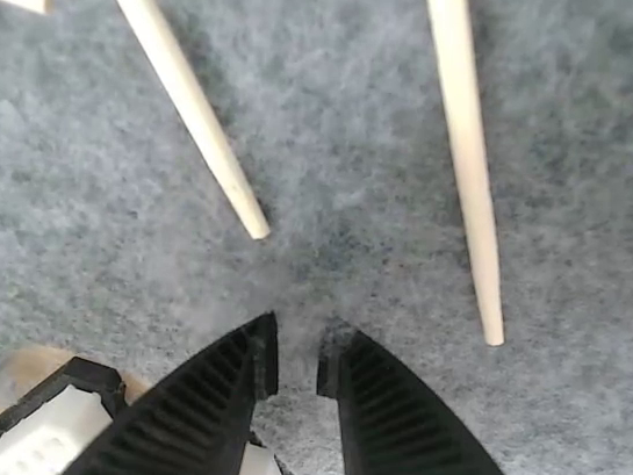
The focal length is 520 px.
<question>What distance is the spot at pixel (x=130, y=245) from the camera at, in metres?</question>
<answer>0.129 metres.</answer>
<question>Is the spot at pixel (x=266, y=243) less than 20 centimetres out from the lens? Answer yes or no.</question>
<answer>Yes.</answer>
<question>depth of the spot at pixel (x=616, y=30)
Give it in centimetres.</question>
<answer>8.7 centimetres.</answer>
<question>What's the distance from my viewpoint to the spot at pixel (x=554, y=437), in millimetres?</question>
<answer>145 millimetres.</answer>
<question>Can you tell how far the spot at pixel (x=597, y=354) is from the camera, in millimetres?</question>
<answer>126 millimetres.</answer>
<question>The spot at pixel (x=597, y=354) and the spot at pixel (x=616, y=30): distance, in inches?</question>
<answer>3.0 inches.</answer>
